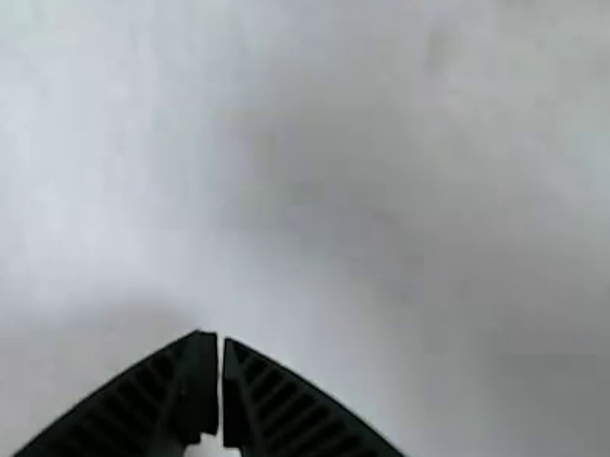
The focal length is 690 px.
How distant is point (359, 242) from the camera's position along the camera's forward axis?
5.50 inches

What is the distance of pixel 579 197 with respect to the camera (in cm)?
14.1

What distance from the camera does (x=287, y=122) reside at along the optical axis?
143 mm

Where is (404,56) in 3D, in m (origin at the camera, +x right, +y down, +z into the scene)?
(0.020, -0.035, 0.145)

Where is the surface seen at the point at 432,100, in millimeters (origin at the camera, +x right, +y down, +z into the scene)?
(25, -26, 144)

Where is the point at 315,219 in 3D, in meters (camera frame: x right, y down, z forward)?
(0.002, -0.002, 0.140)

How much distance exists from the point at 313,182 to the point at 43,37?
2.55 inches

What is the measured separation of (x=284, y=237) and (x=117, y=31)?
56 millimetres

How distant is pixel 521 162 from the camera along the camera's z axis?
14.2cm

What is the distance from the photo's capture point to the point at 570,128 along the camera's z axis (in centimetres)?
14.0

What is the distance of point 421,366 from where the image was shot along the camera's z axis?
0.446 feet

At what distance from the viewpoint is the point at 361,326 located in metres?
0.137

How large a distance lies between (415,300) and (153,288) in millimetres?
52

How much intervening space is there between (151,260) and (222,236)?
0.050 ft

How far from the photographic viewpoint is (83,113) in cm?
14.4

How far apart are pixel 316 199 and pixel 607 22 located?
0.217ft

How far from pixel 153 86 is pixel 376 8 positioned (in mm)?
49

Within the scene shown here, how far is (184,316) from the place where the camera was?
136mm
